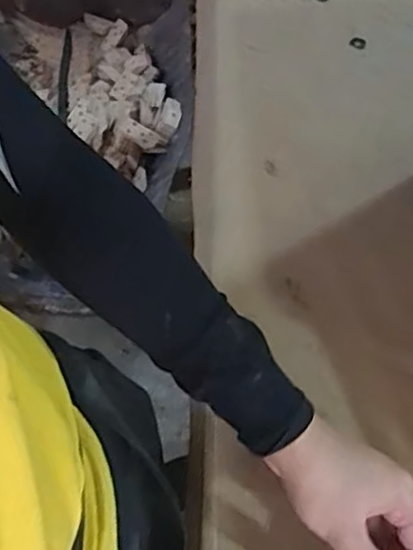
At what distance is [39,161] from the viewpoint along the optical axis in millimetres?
381

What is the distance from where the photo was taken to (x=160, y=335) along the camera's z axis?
0.406m

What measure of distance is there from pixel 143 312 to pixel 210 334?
0.043 metres

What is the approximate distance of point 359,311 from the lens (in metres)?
0.574

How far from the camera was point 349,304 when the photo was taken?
22.77 inches

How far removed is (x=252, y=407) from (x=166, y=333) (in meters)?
0.070

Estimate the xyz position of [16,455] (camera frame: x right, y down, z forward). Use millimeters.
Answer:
(-77, 73, 281)

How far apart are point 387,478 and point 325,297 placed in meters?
0.198

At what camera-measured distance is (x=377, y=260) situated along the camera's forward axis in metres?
0.599

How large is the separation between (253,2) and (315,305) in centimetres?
39.9

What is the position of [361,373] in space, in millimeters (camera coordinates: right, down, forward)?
(131, 81, 549)

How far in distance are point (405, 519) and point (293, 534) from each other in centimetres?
10.9

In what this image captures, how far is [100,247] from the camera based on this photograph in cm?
39.6

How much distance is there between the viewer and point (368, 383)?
1.785 ft

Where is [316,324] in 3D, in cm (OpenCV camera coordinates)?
(9.8, 4.2, 57.3)

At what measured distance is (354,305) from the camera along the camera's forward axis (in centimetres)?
57.7

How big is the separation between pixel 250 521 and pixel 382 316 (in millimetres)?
202

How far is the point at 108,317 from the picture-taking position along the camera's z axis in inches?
16.32
